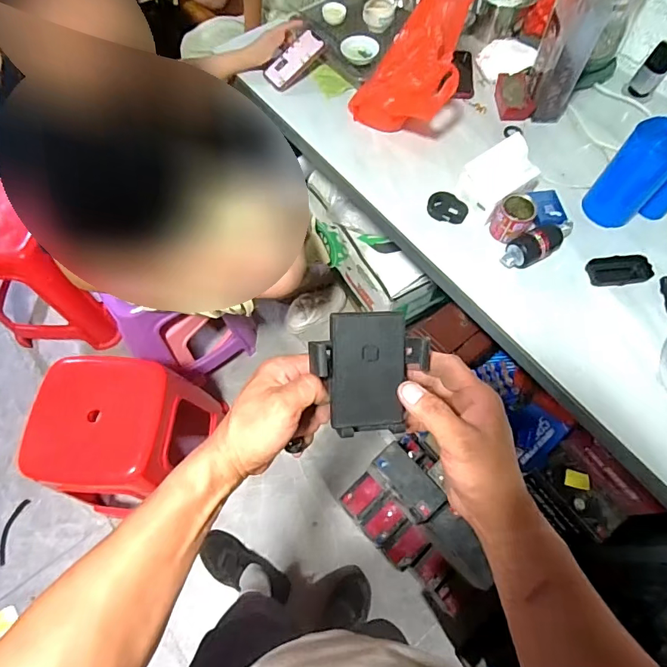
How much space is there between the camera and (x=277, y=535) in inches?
52.25

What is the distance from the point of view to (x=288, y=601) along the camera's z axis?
1.224 m

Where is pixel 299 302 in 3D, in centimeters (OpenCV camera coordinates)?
(-12.0, -10.7, 156.3)

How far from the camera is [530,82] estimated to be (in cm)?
99.5

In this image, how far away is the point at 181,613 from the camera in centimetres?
122.6

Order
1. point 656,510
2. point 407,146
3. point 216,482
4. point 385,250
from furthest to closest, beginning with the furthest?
point 385,250 > point 407,146 > point 656,510 > point 216,482

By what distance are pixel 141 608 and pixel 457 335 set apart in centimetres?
77.3

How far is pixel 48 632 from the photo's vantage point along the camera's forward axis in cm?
28.7

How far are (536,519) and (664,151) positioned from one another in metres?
0.714

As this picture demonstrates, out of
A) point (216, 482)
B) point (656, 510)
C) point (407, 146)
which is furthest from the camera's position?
point (407, 146)

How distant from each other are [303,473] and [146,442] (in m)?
0.537

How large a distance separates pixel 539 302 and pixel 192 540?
2.320ft

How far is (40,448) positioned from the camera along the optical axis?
3.093 feet

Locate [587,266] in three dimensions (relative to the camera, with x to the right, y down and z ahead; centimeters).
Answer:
(46.6, -12.2, 82.0)

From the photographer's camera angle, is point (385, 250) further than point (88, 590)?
Yes

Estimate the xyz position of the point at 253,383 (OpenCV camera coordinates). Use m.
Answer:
(-0.067, 0.043, 0.378)

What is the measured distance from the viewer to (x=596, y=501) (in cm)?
87.8

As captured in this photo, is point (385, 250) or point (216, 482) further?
point (385, 250)

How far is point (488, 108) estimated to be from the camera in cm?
101.4

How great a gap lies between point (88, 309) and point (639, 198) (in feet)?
4.852

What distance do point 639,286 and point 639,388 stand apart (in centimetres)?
20.6

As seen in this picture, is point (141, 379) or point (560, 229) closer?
point (560, 229)

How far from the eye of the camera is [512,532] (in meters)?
0.337
